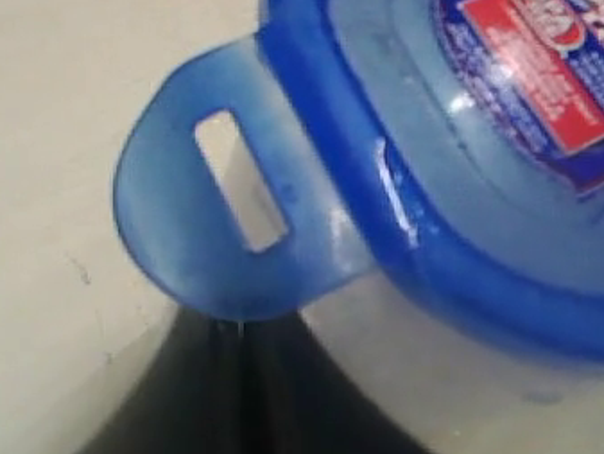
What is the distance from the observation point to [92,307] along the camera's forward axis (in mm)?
270

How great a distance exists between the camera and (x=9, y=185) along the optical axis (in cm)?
27.8

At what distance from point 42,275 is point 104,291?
20 mm

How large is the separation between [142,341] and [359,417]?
194mm

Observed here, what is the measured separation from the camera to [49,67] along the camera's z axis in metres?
0.301

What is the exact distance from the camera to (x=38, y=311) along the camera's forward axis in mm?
265

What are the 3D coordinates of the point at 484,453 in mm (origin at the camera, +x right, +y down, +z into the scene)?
(57, 71, 291)

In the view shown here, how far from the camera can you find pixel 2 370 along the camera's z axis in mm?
254

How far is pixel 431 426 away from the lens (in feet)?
0.946

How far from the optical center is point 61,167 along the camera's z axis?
0.286 m

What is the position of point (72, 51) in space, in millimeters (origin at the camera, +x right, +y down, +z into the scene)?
(-82, -63, 306)

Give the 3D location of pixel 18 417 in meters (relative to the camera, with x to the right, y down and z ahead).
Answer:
(-0.081, 0.054, 0.251)

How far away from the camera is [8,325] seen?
260mm

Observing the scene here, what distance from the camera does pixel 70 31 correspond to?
31.0 cm

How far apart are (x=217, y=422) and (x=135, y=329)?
0.189 m
